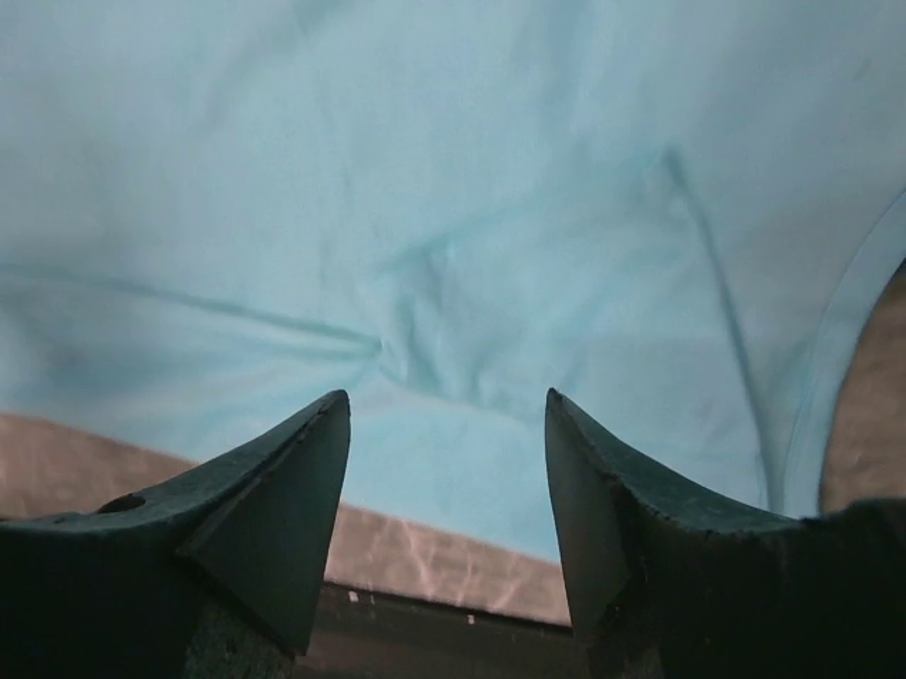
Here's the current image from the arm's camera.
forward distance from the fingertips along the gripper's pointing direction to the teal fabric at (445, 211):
135 mm
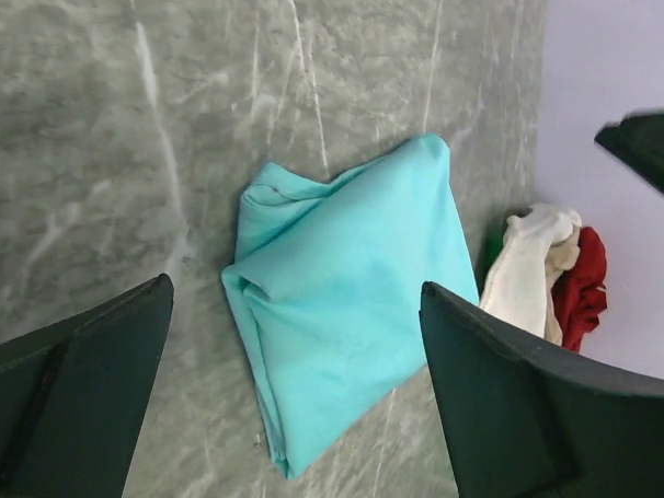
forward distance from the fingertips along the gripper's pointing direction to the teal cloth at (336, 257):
55 mm
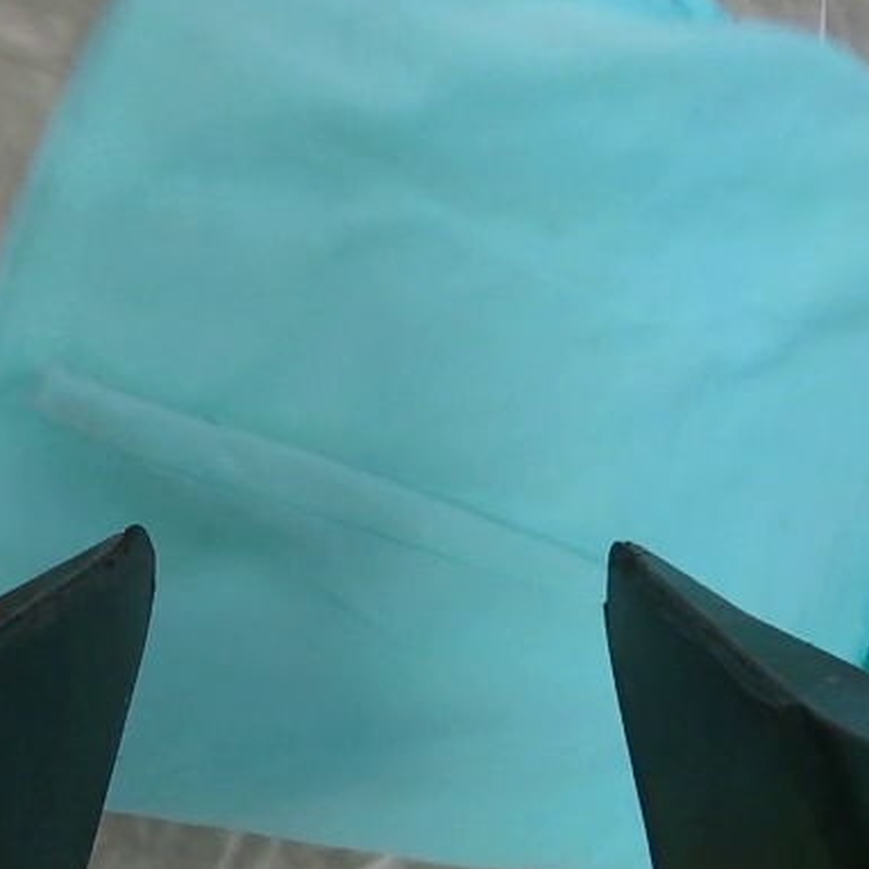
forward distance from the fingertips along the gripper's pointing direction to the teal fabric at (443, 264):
143 mm
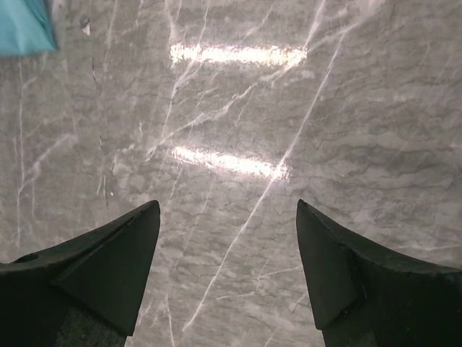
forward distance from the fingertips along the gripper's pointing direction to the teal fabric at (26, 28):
189 mm
